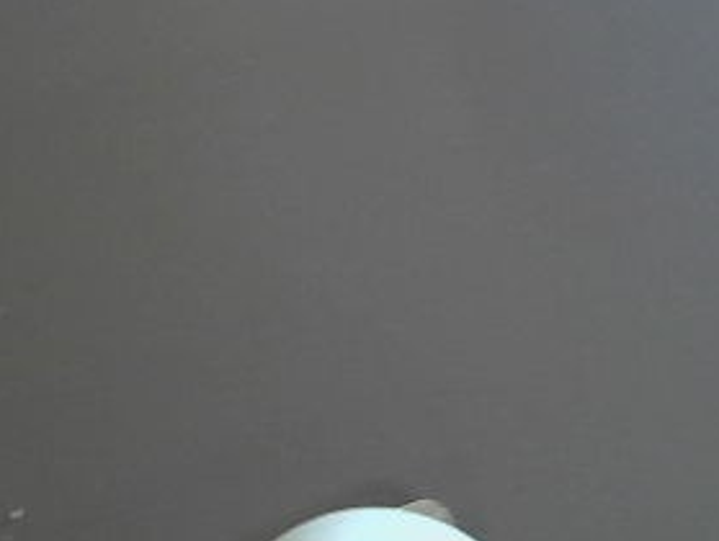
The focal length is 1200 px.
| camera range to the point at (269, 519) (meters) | 0.336 |
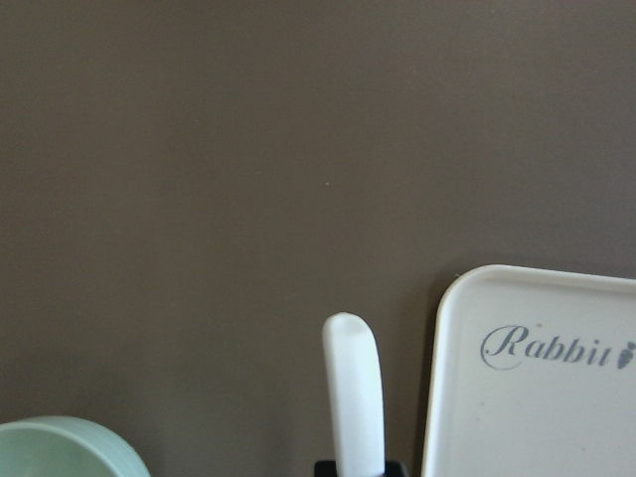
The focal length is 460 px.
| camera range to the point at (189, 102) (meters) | 0.298 |
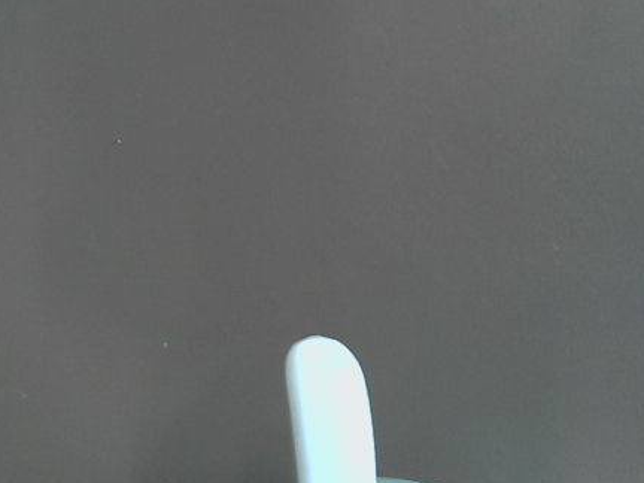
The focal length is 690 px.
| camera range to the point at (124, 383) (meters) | 0.243 |
